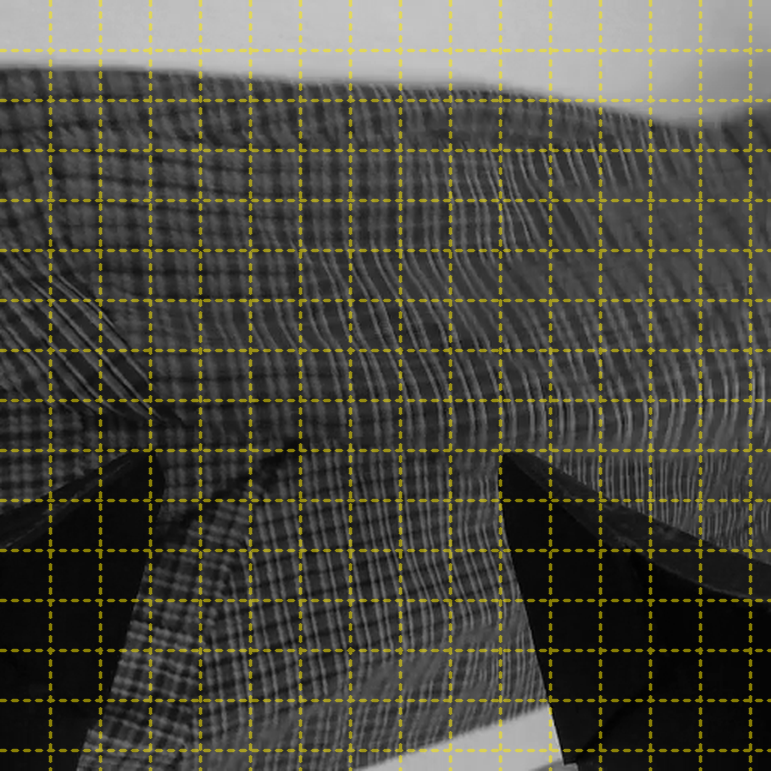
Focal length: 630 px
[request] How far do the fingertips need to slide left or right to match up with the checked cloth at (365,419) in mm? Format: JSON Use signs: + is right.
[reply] {"right_mm": 10}
